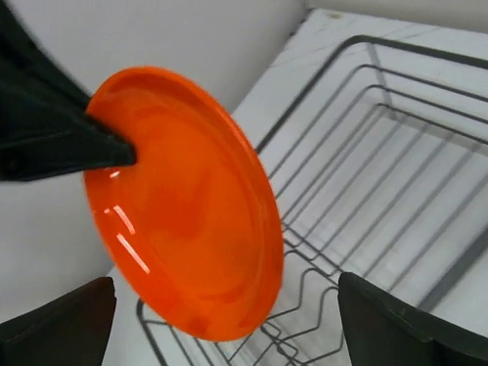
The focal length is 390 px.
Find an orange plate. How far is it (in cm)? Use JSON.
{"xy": [186, 219], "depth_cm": 21.2}
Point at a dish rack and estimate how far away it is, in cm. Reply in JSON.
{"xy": [401, 160], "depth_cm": 45.1}
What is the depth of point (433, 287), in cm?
37.6
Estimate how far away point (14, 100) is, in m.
0.197
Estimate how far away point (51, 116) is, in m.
0.205
